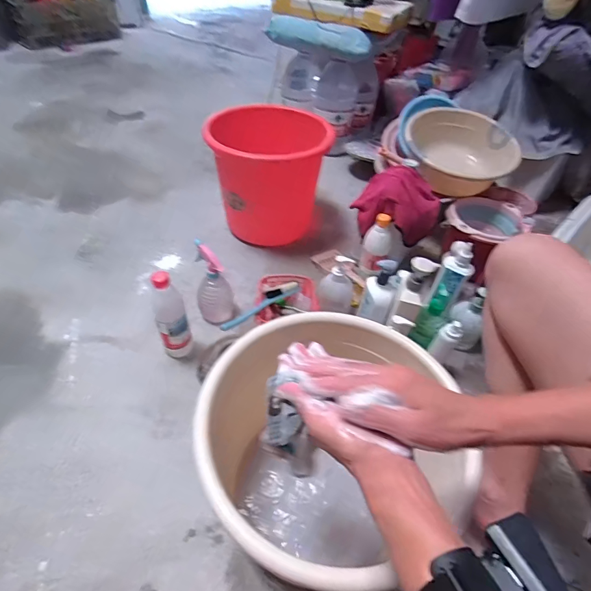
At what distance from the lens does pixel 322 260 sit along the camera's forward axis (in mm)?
1095

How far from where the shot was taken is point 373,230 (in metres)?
0.927

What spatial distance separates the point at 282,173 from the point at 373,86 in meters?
0.835

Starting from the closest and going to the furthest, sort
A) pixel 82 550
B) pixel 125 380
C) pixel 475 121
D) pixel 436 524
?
pixel 436 524 → pixel 82 550 → pixel 125 380 → pixel 475 121

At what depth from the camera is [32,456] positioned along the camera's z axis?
2.268ft

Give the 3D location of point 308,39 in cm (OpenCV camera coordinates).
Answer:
(4.4, -88.5, 134.3)

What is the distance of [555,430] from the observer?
0.966 ft

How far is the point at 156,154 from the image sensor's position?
1585 millimetres

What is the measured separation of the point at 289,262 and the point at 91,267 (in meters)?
0.536

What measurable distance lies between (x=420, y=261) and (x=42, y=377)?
31.90 inches

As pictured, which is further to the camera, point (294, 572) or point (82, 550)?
point (82, 550)

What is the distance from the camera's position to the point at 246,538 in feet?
1.225

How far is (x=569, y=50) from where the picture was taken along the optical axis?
1085 mm

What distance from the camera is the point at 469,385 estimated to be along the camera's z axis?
33.28 inches

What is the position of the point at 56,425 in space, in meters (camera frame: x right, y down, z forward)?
(-0.450, 0.244, 0.731)

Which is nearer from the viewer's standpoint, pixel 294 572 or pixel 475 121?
pixel 294 572

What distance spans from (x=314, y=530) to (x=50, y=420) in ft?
1.741

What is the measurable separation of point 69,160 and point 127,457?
122.2 cm

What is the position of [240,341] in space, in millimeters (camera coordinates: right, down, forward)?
(-75, 63, 533)

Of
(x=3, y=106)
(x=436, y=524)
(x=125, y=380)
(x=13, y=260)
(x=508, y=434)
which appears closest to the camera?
(x=436, y=524)

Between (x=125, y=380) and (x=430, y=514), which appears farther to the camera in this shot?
(x=125, y=380)

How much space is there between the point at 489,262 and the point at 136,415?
673 millimetres

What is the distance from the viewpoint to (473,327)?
887 millimetres
